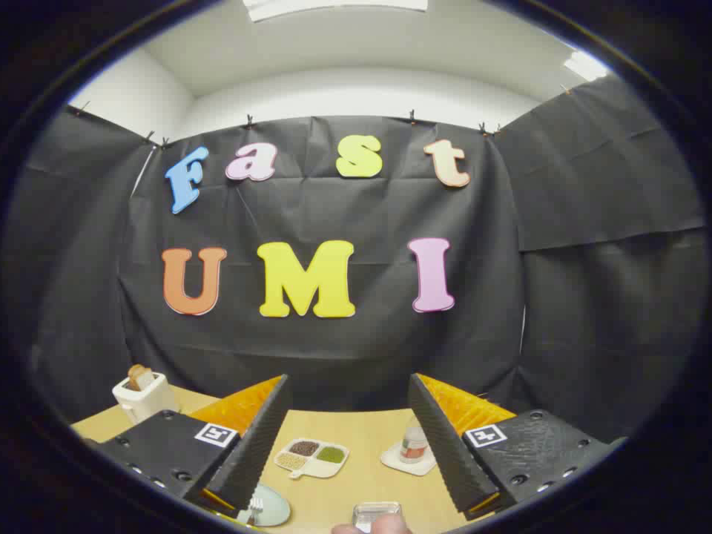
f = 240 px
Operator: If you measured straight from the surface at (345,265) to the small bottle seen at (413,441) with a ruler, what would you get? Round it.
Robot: approx. 69 centimeters
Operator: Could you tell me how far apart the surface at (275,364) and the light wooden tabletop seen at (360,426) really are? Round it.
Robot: approx. 40 centimeters
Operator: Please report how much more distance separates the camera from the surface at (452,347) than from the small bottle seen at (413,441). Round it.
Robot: approx. 50 centimeters
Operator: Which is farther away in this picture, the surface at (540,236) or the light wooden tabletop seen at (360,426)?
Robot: the surface at (540,236)
